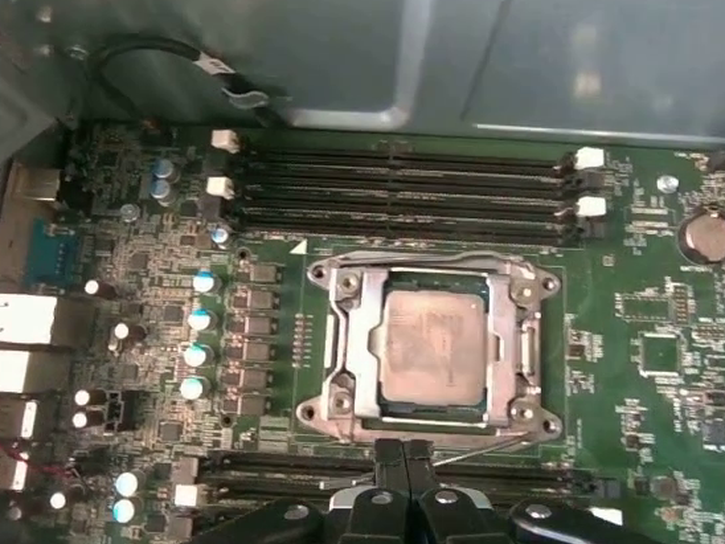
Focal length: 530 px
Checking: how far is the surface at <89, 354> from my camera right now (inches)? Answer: I'd say 8.3 in.
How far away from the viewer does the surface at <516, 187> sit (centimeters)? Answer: The surface at <516, 187> sits about 21.9 cm away.
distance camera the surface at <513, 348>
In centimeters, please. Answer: Close to 20.4 cm.
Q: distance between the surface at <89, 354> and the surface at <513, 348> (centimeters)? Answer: I get 16.8 cm.
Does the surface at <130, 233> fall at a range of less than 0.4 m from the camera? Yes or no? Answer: yes
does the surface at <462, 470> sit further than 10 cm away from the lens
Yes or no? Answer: yes
